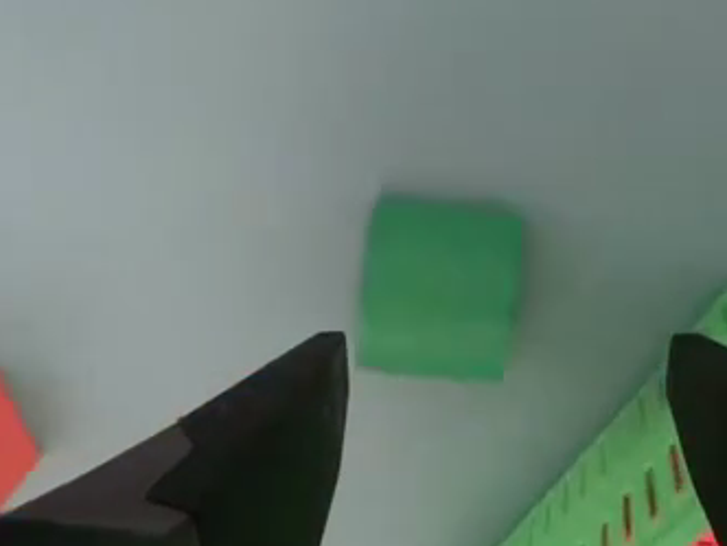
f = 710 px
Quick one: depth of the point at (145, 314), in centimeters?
Approximately 17.0 cm.
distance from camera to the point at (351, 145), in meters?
Approximately 0.143 m.
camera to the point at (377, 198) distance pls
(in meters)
Looks like 0.147 m.
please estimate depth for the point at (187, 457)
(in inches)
About 2.8 in.
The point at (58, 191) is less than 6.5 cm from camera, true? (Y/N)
N
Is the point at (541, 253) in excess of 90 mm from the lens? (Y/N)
Y
